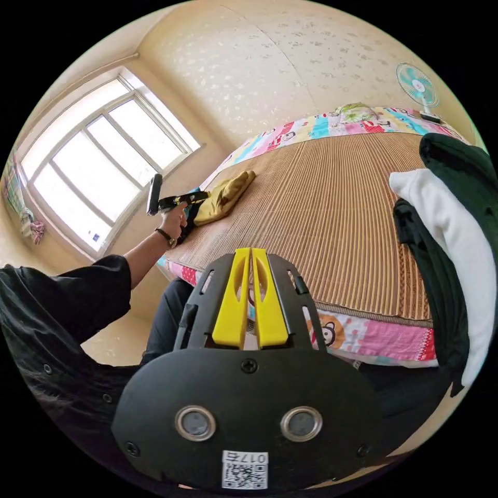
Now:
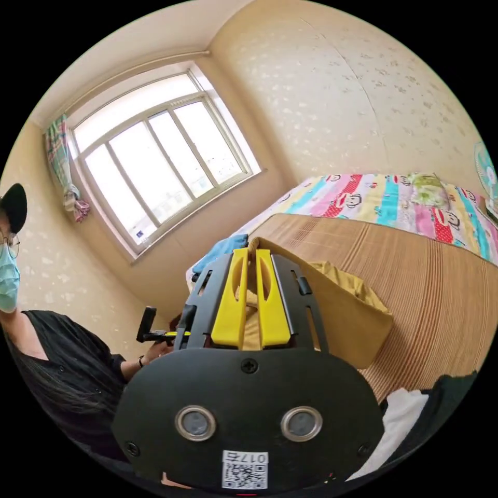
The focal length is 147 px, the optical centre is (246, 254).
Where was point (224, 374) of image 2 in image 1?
on the gripper
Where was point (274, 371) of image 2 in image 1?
on the gripper
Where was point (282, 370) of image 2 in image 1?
on the gripper
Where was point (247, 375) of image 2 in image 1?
on the gripper
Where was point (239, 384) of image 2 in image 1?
on the gripper
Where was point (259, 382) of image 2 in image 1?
on the gripper
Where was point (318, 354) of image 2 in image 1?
on the gripper
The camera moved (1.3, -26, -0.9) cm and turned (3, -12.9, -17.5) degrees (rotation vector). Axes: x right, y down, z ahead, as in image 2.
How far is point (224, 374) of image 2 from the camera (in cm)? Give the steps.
Same point in image 1: it moves with the camera, so can't triangulate
Depth ≈ 4.1 cm
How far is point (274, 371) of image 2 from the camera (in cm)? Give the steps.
Same point in image 1: it moves with the camera, so can't triangulate
Depth ≈ 4.2 cm
